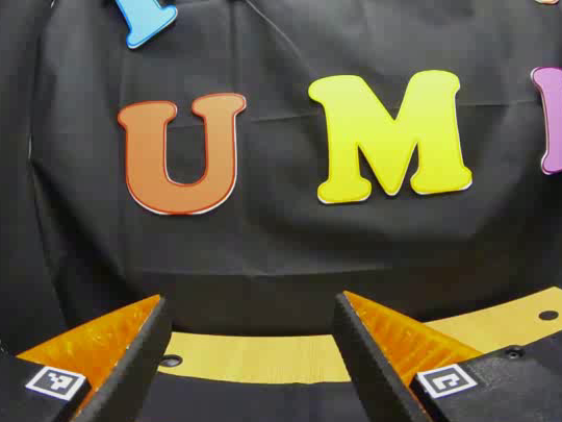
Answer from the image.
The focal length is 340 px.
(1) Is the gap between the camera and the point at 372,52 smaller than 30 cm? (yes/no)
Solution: no
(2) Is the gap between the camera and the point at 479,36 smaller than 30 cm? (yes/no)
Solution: no
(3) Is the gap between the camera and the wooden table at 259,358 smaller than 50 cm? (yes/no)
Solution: no
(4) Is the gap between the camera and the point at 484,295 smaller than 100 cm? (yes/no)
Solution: yes
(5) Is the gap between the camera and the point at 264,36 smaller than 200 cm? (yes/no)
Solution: yes
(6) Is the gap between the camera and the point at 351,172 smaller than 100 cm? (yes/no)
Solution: yes
